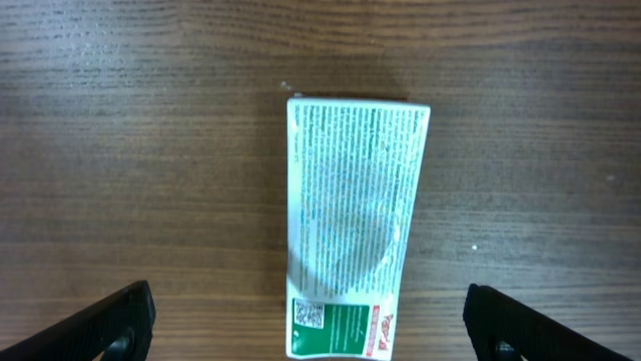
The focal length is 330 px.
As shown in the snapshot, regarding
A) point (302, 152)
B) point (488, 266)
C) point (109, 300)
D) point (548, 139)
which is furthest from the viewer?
point (488, 266)

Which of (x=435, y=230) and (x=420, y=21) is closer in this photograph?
(x=420, y=21)

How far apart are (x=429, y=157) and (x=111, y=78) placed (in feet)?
0.465

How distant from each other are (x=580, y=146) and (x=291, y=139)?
13.0 centimetres

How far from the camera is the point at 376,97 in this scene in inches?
5.42

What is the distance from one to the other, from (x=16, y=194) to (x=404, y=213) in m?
0.180

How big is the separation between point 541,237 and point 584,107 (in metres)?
0.064

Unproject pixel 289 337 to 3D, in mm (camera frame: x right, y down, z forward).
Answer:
(-13, 72, 147)

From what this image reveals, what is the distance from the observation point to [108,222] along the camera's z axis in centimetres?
15.9

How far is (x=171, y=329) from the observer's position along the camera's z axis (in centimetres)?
18.3

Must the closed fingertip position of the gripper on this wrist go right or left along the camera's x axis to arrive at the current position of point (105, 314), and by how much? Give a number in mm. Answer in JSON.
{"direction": "left", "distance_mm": 47}

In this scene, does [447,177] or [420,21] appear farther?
[447,177]

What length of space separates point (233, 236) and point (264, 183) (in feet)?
0.108

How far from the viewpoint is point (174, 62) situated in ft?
0.439

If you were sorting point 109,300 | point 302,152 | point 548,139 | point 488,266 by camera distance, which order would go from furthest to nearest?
point 488,266 → point 548,139 → point 302,152 → point 109,300

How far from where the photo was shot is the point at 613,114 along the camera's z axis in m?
0.140

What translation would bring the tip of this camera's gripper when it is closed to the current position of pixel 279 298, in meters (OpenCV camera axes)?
(-0.020, 0.029, 0.080)

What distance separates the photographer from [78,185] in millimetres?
153

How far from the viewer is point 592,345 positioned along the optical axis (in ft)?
0.197

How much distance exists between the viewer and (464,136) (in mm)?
143

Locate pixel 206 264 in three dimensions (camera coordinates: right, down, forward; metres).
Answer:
(-0.057, 0.044, 0.167)

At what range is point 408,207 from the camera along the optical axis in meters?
0.124

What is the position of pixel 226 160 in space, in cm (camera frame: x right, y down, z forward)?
(-4.1, -0.8, 14.8)

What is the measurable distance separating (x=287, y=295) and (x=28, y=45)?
0.149 m

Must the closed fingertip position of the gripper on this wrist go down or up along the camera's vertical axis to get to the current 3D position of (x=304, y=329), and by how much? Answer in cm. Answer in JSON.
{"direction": "down", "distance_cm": 3.2}

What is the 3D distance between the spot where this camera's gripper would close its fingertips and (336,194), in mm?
41

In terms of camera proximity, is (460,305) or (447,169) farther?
(460,305)
